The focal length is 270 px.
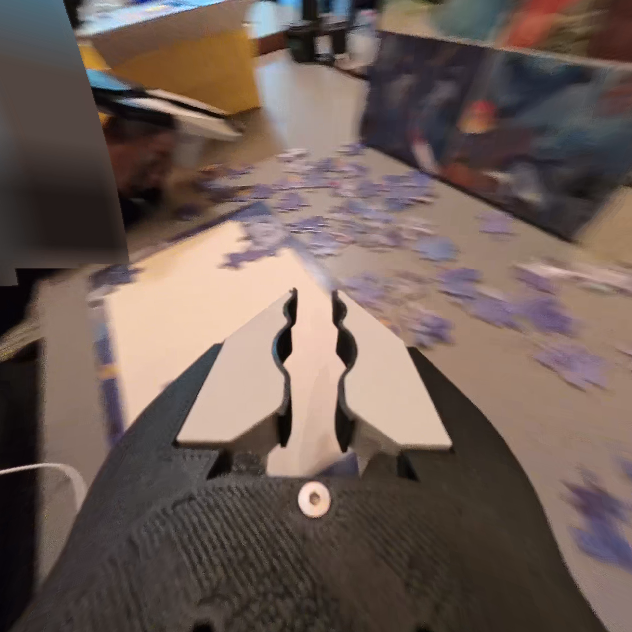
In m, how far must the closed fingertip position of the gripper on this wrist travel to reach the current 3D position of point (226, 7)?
0.458

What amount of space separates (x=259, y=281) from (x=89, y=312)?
6.74 inches

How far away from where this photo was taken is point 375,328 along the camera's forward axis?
0.338 ft

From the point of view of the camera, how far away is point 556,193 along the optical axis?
235 mm

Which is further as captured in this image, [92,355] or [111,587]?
[92,355]

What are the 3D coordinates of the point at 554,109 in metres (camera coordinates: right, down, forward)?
(0.198, -0.171, 0.220)

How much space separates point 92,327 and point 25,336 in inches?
2.98

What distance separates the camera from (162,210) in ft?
1.128

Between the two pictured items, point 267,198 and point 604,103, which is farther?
point 267,198

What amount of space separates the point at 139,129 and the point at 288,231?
0.189 metres

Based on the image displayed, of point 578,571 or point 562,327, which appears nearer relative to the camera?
point 578,571

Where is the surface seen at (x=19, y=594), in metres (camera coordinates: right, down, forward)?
(-0.168, 0.158, 0.150)

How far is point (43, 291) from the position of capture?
11.31 inches

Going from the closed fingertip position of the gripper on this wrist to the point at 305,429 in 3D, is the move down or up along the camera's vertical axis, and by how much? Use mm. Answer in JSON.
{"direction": "down", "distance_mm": 91}

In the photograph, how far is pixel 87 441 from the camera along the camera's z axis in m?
0.193

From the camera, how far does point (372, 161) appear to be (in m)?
0.349

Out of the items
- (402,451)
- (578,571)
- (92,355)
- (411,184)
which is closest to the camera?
(402,451)

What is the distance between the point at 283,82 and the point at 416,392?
2.269ft

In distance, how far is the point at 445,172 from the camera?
11.95 inches

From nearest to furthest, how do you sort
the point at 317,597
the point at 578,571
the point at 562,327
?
the point at 317,597, the point at 578,571, the point at 562,327

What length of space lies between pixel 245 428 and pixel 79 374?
24.3 centimetres

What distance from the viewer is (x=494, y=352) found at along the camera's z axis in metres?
0.194

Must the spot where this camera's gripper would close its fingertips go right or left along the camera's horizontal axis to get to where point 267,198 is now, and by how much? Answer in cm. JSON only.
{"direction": "left", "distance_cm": 6.0}

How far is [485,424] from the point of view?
0.068 meters

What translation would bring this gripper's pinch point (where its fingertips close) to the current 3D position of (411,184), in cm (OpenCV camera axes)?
(11.3, -14.1, 16.1)

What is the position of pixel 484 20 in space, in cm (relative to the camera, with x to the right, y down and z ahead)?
(15.0, -26.3, 23.6)

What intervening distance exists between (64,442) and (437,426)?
0.849 feet
